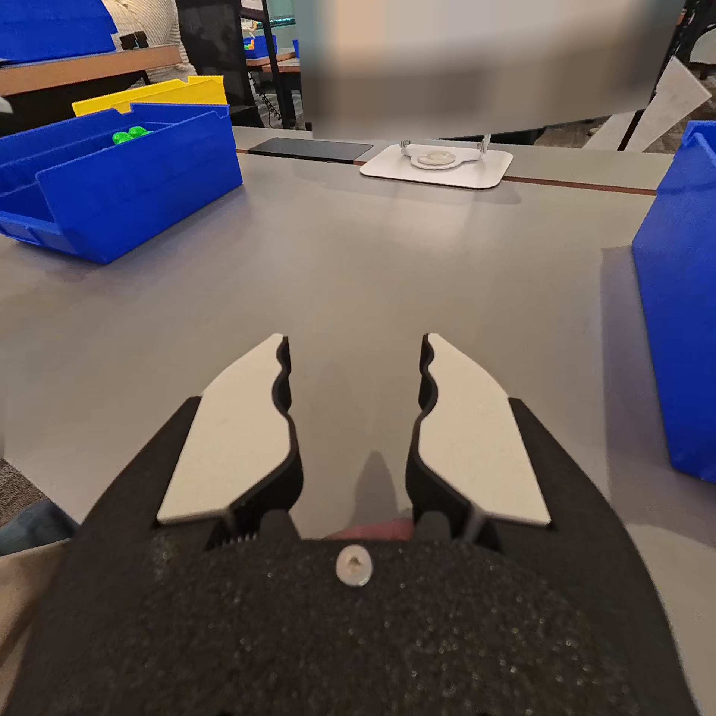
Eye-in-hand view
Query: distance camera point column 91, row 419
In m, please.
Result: About 0.219 meters.
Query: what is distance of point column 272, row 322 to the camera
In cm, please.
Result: About 27.6 centimeters.
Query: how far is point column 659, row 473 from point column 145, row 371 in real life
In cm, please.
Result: About 35.7 centimeters.
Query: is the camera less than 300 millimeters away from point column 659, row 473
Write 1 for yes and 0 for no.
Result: 1
